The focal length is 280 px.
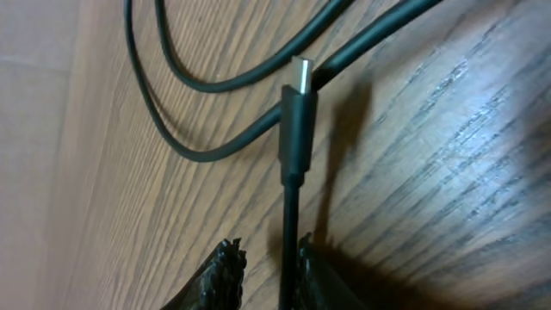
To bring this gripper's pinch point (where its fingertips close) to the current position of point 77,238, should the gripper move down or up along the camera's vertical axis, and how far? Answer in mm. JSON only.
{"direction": "down", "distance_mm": 68}

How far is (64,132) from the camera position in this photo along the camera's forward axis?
0.364m

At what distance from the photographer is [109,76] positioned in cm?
23.3

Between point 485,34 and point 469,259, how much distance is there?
53 millimetres

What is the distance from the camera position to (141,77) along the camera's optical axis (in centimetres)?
18.6

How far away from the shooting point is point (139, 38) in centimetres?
19.0

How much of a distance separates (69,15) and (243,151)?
1.054ft

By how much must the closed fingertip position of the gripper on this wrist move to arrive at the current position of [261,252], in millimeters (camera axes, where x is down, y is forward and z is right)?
(6, 19, -5)

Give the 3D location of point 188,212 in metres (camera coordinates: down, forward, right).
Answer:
(0.032, 0.152, -0.046)

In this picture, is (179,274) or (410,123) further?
(179,274)

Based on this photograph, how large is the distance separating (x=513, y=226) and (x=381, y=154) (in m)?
0.033

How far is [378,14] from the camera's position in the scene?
3.10 inches

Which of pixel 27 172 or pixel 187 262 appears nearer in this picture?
pixel 187 262

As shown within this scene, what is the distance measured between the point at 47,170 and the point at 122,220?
31.3 centimetres

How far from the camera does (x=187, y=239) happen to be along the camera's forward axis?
0.508ft

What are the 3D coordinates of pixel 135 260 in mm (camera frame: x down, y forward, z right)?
(80, 209, -104)

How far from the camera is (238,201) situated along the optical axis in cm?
12.3

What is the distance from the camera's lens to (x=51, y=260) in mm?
469

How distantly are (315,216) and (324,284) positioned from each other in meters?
0.033

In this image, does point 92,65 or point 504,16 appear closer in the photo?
point 504,16

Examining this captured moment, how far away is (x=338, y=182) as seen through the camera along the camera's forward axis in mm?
90

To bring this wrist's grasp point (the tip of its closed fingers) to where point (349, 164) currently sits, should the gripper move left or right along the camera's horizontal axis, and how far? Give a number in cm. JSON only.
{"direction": "right", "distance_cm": 2.4}

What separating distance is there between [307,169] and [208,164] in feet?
0.243

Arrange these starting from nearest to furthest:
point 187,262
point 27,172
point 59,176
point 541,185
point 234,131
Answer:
point 541,185
point 234,131
point 187,262
point 59,176
point 27,172

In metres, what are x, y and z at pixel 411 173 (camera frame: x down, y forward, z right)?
(0.005, 0.075, 0.037)

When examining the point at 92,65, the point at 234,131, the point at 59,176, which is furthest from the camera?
the point at 59,176

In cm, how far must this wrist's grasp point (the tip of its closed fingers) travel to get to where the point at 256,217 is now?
2.3
